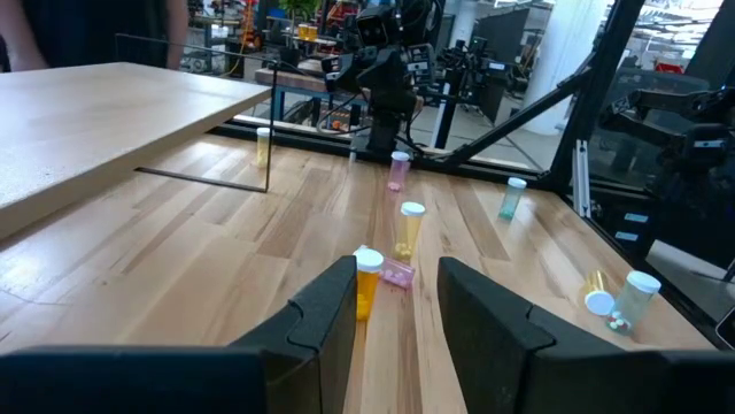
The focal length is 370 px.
1. What left-right and up-down translation of the end effector aligns it with the white cap at (x=639, y=280), leaving depth alone, in centimeters?
25.5 right; 13.4 down
2. How far is the orange-yellow bottle at (x=369, y=257) from the end effector fingertips, in centimeters? Digits only.
21.3
3. How far ahead of the fingertips is the white cap at (x=639, y=280), measured along the gripper's pointing direction, in centimeters? Digits only.
22.3
